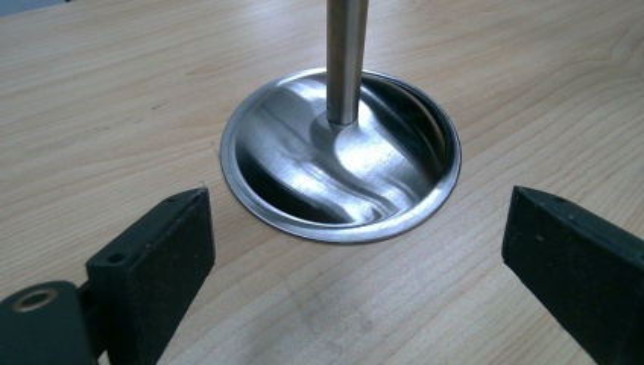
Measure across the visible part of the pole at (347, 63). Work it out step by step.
Real span ≈ 1.7 cm
Opposite edges: (327, 63), (362, 63)
Span in the image = 362 - 327 = 35 px
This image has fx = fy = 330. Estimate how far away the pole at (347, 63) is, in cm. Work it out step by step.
Distance from the camera = focal length * real span / span in the image = 330 * 1.7 / 35 = 16.0 cm
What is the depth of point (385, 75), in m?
0.241
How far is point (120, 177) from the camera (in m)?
0.193
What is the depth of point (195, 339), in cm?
14.0
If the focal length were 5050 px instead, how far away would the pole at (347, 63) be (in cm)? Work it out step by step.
Distance from the camera = focal length * real span / span in the image = 5050 * 1.7 / 35 = 245.3 cm
